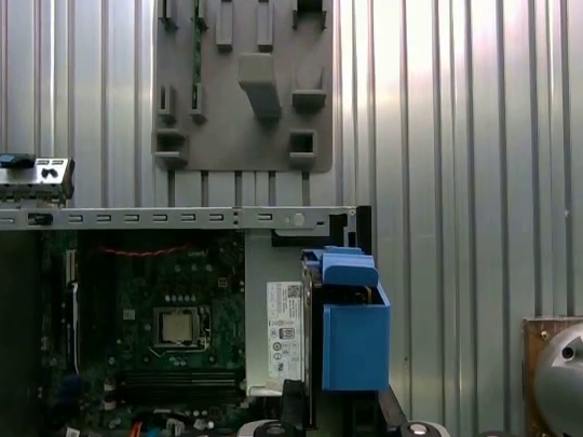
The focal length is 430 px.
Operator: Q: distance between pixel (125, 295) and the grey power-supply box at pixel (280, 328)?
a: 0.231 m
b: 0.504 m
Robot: a
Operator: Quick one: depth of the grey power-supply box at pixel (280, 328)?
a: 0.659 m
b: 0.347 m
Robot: b
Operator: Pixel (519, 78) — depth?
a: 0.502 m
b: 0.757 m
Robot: a
